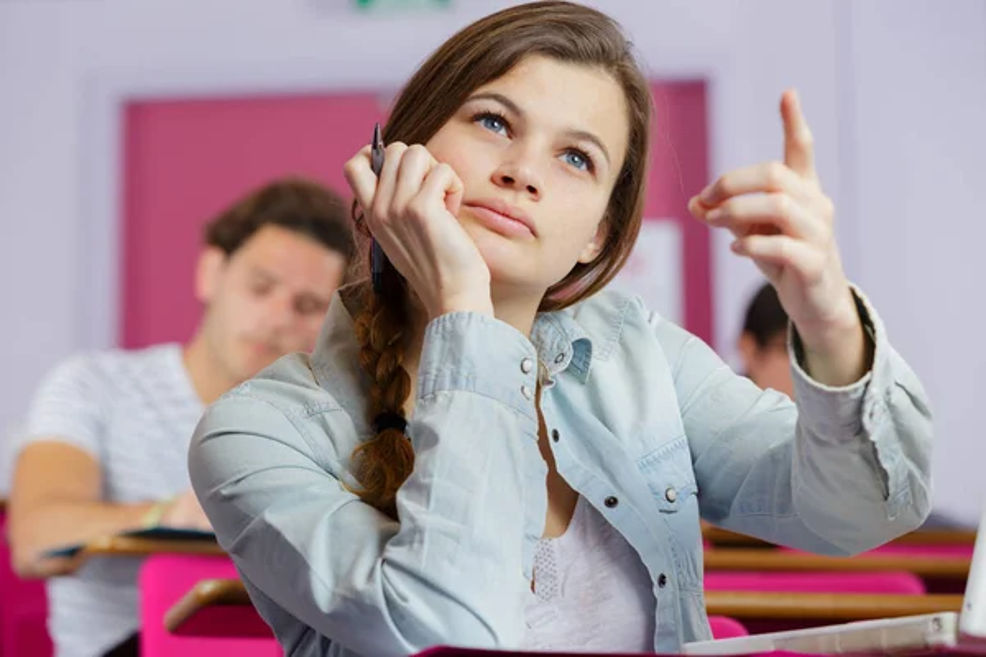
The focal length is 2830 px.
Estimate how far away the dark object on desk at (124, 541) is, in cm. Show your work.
Edges: (45, 552), (219, 547)
Actual size ≈ 13.5 cm
Size in pixels = sqrt((219 - 45)^2 + (552 - 547)^2) = 174 px
Depth = focal length * actual size / size in pixels = 2830 * 13.5 / 174 = 219.6 cm
